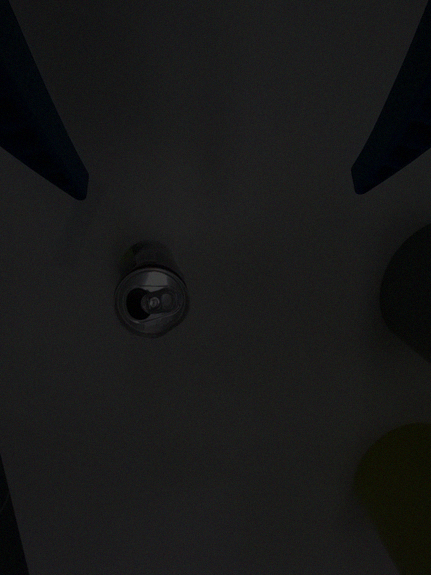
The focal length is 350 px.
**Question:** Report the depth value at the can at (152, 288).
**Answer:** About 24.2 centimetres.

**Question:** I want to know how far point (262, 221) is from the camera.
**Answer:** About 35.0 centimetres.

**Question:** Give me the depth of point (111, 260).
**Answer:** About 33.0 centimetres.

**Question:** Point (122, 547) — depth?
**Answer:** About 43.4 centimetres.

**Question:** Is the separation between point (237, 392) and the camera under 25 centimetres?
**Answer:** No.

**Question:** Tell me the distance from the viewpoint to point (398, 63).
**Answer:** About 33.0 centimetres.

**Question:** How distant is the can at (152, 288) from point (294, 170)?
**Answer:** About 19.3 centimetres.

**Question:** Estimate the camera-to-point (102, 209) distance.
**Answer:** About 31.5 centimetres.

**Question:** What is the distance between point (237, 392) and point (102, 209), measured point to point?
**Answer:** About 24.4 centimetres.

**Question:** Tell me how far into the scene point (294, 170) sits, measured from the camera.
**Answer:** About 34.1 centimetres.

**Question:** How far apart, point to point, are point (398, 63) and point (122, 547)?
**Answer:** About 61.7 centimetres.

